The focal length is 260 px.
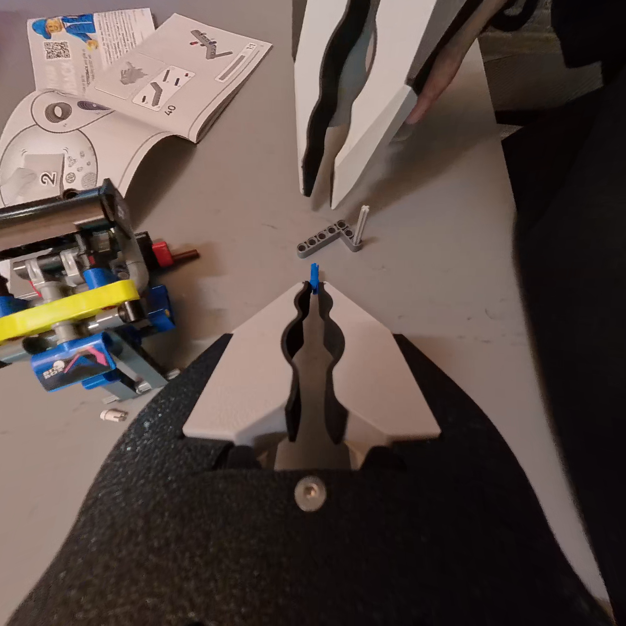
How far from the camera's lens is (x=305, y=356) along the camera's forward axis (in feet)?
0.51

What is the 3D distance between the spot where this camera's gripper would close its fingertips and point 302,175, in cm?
7.0

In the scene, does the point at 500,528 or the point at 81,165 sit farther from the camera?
the point at 81,165

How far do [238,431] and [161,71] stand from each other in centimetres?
30.5

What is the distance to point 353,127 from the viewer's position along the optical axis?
13.0 cm

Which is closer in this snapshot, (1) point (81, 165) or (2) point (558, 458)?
(2) point (558, 458)

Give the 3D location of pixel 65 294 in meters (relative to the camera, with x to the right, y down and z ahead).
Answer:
(-0.099, -0.007, 0.105)

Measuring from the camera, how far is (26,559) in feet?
0.41

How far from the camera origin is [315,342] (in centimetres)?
15.9

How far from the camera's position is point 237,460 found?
5.8cm

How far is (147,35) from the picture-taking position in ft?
0.80

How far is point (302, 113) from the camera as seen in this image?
144 mm

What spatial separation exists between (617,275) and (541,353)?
0.05 meters

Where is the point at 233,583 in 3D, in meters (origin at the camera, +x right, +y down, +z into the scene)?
(-0.012, 0.041, 0.040)

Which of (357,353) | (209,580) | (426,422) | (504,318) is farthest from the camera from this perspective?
(504,318)

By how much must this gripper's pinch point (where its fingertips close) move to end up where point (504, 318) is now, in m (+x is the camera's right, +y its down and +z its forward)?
(0.120, 0.018, 0.012)

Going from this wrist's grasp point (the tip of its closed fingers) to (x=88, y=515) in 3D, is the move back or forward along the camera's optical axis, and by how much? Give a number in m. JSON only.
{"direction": "back", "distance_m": 0.102}

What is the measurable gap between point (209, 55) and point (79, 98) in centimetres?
11.7

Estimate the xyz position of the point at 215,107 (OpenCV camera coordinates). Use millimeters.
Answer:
(-79, -165, 211)

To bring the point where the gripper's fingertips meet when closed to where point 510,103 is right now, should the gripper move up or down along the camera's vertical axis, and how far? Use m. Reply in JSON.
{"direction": "up", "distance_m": 0.204}

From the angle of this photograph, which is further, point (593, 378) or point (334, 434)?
point (593, 378)

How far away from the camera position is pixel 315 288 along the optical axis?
0.491ft

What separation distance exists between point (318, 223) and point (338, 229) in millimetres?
18

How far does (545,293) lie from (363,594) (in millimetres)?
182

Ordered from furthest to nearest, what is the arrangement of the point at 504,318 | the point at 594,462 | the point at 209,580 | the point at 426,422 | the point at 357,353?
the point at 504,318 → the point at 594,462 → the point at 357,353 → the point at 426,422 → the point at 209,580

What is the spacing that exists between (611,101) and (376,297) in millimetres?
154

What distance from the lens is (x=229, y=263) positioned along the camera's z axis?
17.6 centimetres
